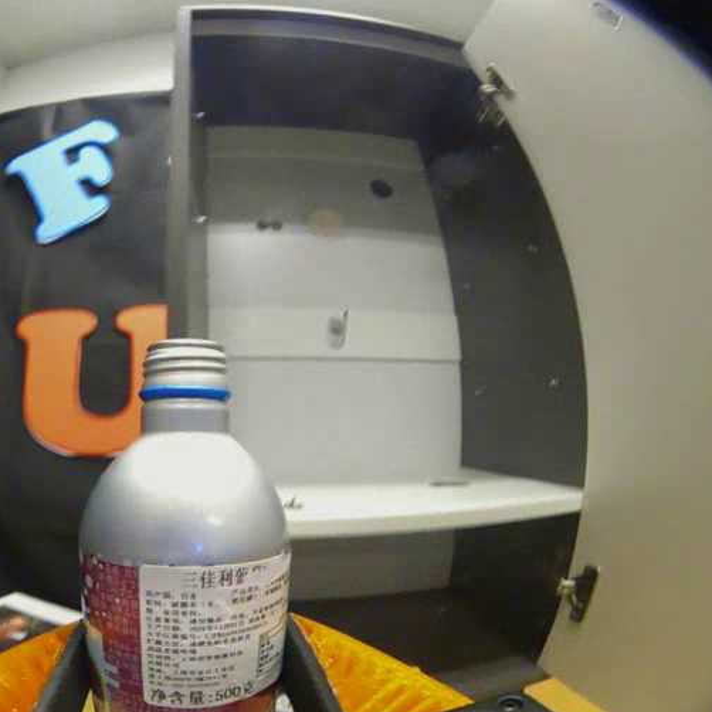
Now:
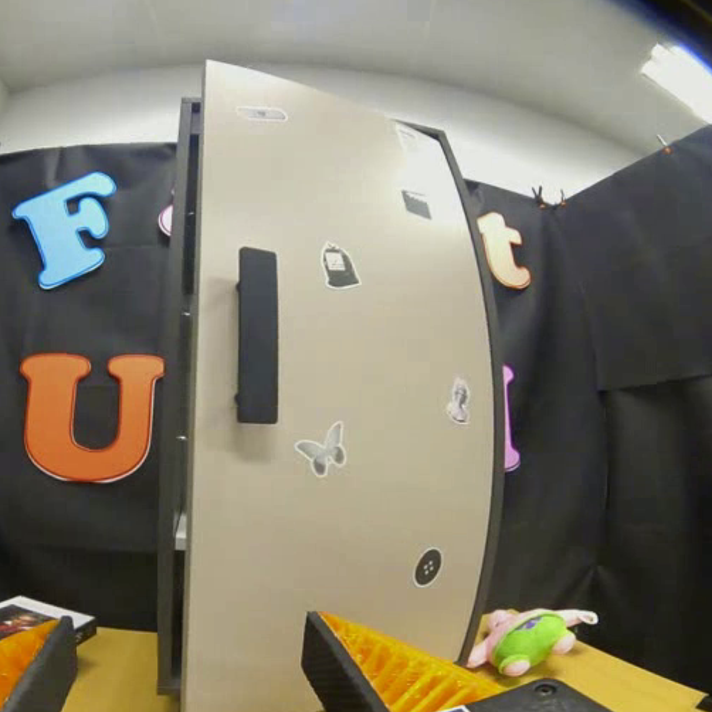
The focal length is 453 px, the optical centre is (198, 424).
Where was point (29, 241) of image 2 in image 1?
[24, 195]
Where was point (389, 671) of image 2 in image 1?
on the gripper
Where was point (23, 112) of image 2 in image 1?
[19, 80]
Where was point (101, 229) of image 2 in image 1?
[104, 176]
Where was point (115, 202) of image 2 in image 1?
[118, 148]
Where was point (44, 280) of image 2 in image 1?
[42, 233]
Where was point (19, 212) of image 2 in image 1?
[13, 166]
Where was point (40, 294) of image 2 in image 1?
[38, 249]
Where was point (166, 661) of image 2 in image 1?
hidden
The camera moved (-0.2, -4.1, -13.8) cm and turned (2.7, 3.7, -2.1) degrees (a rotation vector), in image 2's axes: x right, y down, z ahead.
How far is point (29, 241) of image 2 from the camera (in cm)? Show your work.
Same point in image 1: (24, 195)
Lens distortion: too large to triangulate
Estimated depth ≈ 96.4 cm
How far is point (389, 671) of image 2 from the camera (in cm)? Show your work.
Same point in image 1: it moves with the camera, so can't triangulate
Estimated depth ≈ 10.3 cm
